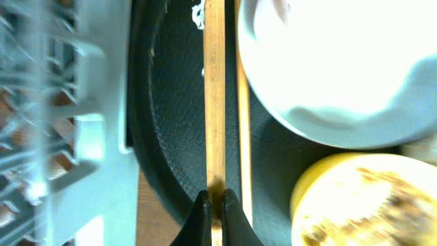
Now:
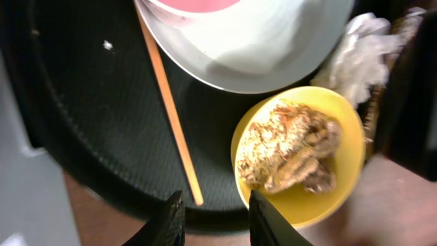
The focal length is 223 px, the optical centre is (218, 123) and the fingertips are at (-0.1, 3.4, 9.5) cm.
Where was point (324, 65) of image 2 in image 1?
[428, 136]
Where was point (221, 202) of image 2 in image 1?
[269, 242]
